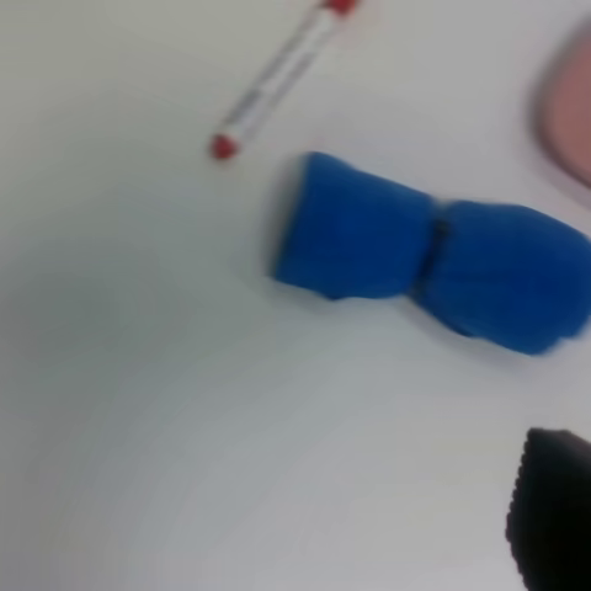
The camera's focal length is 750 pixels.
The side-to-side move that centers the gripper on the blue rolled cloth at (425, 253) is 12 cm to the right.
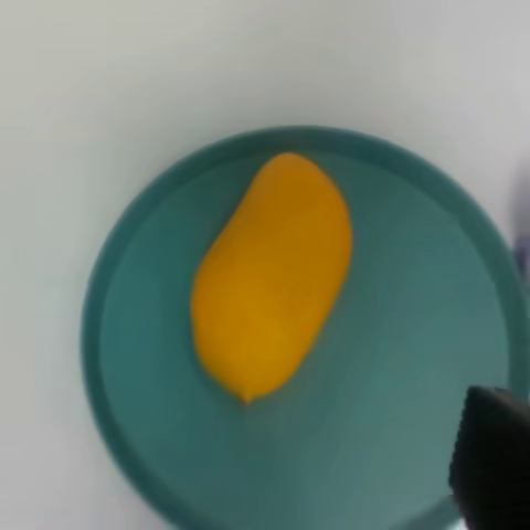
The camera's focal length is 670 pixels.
The side-to-side move that centers the gripper on the mango is 4 cm to the right.
